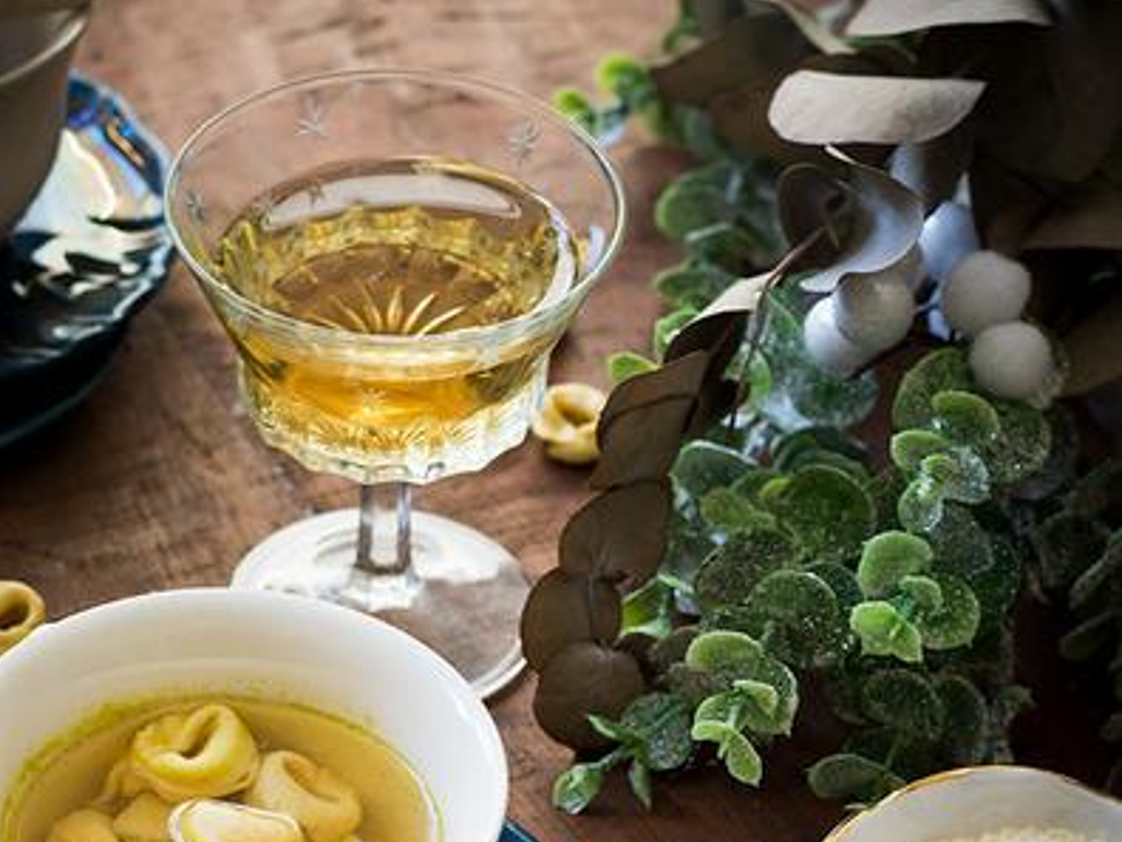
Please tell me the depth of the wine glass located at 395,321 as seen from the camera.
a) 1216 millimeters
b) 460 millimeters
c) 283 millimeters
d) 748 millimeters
d) 748 millimeters
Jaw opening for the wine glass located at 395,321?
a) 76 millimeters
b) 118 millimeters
a) 76 millimeters
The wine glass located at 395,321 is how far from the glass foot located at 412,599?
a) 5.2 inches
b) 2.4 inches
b) 2.4 inches
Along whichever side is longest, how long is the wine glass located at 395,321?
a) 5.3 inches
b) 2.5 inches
a) 5.3 inches
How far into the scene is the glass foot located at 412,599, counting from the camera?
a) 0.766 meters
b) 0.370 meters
a) 0.766 meters
